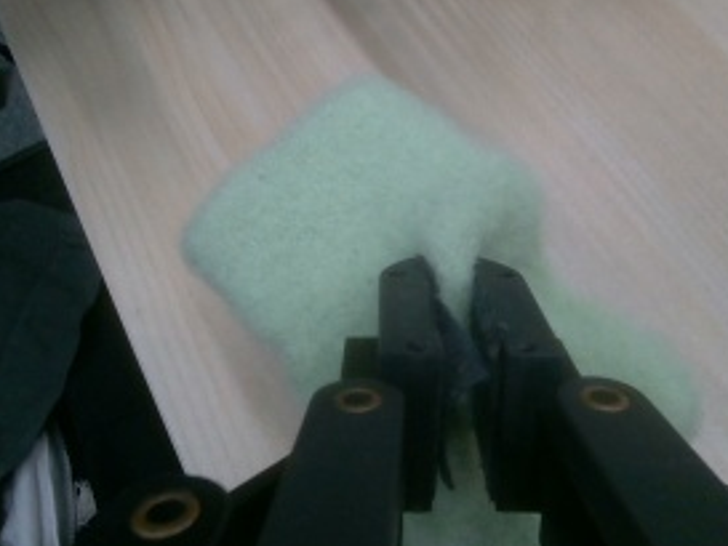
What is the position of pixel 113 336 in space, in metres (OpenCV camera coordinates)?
(-0.103, 0.026, 0.245)

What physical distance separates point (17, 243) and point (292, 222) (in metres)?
0.227

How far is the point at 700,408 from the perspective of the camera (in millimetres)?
136

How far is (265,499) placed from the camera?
2.48 inches

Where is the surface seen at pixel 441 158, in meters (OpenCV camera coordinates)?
(0.015, -0.022, 0.112)

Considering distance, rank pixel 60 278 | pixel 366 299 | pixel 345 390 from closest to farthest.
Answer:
pixel 345 390 → pixel 366 299 → pixel 60 278

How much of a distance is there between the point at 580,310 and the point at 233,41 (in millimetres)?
141

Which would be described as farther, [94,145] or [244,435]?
[94,145]

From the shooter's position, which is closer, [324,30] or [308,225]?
[308,225]

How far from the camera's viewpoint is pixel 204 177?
0.181m

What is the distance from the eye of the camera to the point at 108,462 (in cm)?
23.6

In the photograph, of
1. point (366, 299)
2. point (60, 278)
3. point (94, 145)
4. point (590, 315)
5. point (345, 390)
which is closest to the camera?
point (345, 390)

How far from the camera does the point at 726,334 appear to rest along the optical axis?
14.1 centimetres

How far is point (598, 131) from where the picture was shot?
16.3 centimetres

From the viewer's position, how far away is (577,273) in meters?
0.152

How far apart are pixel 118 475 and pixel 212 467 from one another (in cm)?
10.3

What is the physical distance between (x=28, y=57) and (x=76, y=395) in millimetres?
132

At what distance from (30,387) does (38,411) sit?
0.039 feet

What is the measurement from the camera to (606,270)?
5.94 inches

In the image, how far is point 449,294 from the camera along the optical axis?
0.098m

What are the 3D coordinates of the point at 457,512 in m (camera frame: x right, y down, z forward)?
(0.015, 0.037, 0.089)

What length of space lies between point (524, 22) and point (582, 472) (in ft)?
0.517

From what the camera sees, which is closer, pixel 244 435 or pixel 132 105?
pixel 244 435
